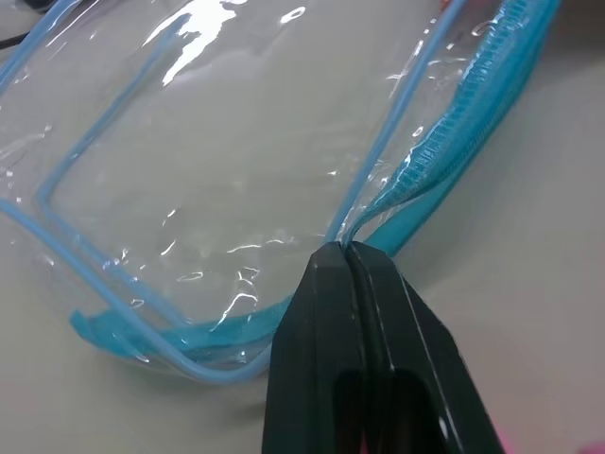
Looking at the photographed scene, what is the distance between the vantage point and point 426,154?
3.84 inches

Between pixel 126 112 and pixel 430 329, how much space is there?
0.191 m

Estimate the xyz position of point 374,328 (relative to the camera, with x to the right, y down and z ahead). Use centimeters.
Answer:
(1.2, 1.7, 6.2)

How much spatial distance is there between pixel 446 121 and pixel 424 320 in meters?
0.059

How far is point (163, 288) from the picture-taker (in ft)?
0.443

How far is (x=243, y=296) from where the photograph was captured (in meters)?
0.122

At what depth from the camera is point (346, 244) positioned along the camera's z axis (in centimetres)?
9.2

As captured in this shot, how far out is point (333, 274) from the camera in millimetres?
74

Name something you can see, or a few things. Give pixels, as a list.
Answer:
- blue zip strip (454, 142)

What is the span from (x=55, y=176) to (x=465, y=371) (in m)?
0.206

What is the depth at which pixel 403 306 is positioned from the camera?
6.6 cm

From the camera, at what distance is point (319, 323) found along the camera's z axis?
63mm

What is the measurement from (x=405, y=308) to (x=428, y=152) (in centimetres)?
4.9

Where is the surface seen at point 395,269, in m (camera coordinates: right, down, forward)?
(0.019, 0.008, 0.075)

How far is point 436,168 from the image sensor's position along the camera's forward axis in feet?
0.324
